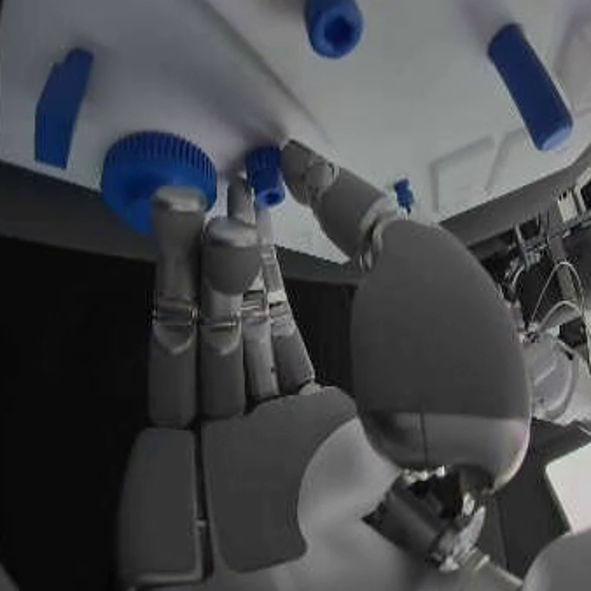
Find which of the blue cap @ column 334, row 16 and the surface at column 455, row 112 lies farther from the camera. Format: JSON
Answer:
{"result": "surface at column 455, row 112"}
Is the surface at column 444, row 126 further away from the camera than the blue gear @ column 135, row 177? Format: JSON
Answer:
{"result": true}
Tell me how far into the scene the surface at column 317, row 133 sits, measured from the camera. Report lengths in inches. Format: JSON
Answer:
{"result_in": 4.3}
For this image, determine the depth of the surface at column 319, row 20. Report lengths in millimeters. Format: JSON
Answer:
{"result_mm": 38}
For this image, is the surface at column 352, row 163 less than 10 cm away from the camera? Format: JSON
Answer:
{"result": false}
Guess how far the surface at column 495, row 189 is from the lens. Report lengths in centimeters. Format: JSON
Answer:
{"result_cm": 20.5}
